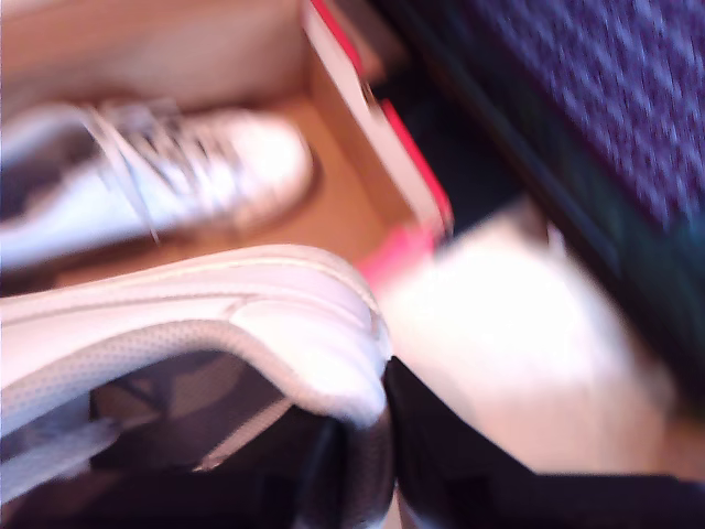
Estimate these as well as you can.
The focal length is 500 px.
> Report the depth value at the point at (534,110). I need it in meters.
Approximately 0.314 m
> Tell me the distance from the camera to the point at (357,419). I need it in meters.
Approximately 0.096 m
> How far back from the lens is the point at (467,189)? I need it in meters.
Approximately 0.477 m
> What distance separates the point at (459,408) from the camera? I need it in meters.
Approximately 0.404 m
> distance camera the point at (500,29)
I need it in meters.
Approximately 0.308 m
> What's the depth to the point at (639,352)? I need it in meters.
Approximately 0.447 m
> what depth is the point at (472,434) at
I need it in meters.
Approximately 0.091 m
